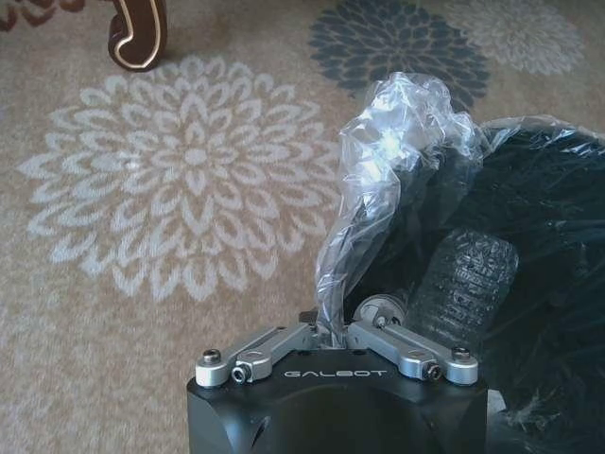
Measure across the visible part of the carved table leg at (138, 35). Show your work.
Actual span ~ 8.6 cm
Edge pixels: (110, 35), (165, 35)
Apparent span = 165 - 110 = 55 px
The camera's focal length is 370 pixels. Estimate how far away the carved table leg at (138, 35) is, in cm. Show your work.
Depth = focal length * actual span / apparent span = 370 * 8.6 / 55 = 57.9 cm
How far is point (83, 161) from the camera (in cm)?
52.3
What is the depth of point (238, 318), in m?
0.45
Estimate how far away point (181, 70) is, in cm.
63.5
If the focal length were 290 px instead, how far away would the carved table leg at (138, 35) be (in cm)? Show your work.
Depth = focal length * actual span / apparent span = 290 * 8.6 / 55 = 45.3 cm
